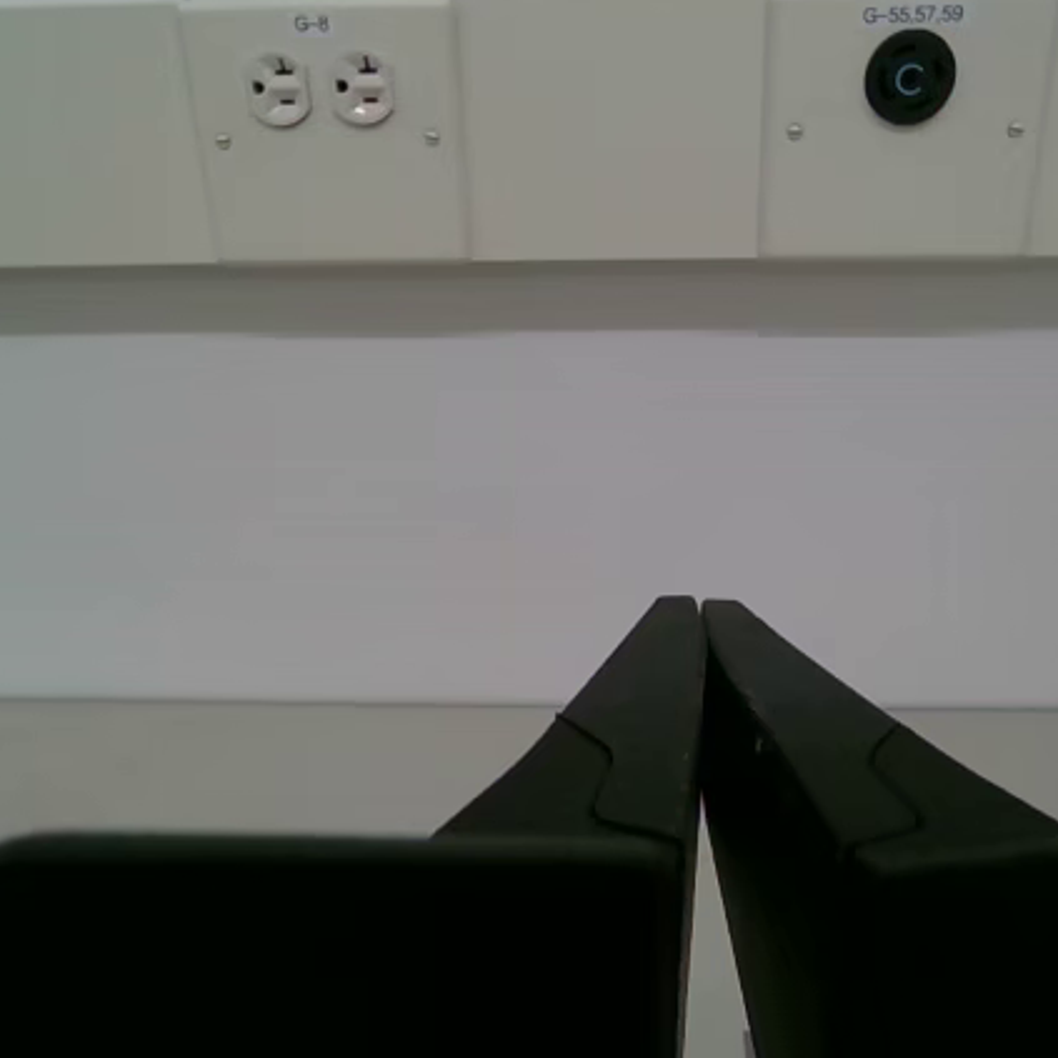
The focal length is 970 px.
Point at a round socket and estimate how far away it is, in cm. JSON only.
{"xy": [909, 81], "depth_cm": 45.5}
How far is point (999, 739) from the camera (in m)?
0.609
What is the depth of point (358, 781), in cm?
58.2
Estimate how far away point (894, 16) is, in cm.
44.4
